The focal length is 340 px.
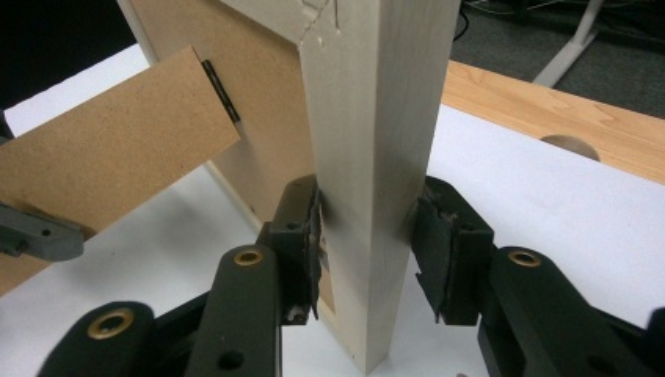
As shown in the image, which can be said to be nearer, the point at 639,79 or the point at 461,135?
the point at 461,135

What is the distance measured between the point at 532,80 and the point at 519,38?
0.31 meters

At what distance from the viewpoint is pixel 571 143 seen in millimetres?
297

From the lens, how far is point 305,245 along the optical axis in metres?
0.07

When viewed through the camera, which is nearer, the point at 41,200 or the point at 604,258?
the point at 41,200

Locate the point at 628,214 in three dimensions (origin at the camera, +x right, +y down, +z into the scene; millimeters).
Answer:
(200, 18, 228)

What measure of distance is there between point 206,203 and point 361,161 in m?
0.24

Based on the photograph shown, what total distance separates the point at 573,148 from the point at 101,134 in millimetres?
345

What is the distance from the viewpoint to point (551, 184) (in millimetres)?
251

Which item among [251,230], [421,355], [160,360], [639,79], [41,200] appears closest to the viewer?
[160,360]

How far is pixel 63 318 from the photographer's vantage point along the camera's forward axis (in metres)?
0.23

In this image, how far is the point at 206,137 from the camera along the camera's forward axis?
179 millimetres

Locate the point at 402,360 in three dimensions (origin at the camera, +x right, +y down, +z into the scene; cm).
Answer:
(3.9, 9.6, 19.0)

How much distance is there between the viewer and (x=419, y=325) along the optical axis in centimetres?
20.0

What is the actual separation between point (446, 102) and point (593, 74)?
128.9cm

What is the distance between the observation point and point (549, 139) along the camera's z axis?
0.30m

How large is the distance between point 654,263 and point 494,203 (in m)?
0.09

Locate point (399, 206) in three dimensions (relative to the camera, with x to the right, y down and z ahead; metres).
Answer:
(0.017, 0.005, 0.084)

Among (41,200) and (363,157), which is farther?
(41,200)

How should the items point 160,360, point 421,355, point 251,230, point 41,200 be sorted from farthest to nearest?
point 251,230 → point 421,355 → point 41,200 → point 160,360

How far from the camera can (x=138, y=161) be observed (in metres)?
0.17

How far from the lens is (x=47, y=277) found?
257 mm

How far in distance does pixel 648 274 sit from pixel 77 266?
0.39 m
